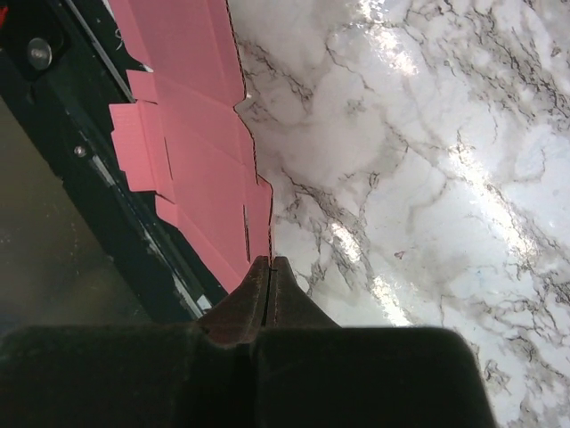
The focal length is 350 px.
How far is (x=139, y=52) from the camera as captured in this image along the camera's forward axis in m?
0.223

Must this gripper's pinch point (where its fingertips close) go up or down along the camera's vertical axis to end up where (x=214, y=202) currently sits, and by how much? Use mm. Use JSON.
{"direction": "up", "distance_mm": 27}

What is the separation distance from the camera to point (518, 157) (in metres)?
0.260

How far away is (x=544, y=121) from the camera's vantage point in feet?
0.823

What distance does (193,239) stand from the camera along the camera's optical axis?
0.264m

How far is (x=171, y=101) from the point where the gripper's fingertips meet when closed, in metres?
0.127

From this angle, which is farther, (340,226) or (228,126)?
(340,226)

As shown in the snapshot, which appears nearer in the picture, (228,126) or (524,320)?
(228,126)

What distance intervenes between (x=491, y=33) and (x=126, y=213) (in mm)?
361

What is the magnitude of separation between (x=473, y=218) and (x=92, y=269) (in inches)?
15.60

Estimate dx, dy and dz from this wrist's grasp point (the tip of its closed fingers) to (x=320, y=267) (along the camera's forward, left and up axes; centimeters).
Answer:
(17.4, -3.6, -2.8)

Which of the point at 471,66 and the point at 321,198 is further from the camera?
the point at 321,198

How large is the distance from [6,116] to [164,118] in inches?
10.70

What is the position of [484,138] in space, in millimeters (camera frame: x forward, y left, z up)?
(264, -150, 59)

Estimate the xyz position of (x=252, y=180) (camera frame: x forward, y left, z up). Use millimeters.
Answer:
(148, 15, 15)

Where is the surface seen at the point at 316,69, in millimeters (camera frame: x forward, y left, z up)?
(286, -24, 120)

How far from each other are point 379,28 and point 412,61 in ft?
0.118

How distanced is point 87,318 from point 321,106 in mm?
367

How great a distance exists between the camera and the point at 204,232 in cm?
23.7

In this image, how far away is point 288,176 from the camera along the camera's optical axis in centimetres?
31.3

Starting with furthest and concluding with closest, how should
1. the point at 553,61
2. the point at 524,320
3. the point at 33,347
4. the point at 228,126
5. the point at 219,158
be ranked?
the point at 524,320 > the point at 553,61 > the point at 219,158 > the point at 228,126 > the point at 33,347

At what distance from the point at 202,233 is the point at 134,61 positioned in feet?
0.658

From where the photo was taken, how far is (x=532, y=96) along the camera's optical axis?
250 millimetres

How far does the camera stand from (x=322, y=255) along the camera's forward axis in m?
0.320

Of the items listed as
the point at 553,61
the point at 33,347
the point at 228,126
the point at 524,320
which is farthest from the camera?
the point at 524,320

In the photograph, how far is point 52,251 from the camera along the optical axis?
41.0 centimetres

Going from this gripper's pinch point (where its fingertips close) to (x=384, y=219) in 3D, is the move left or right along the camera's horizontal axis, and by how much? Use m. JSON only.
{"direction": "right", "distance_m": 0.088}
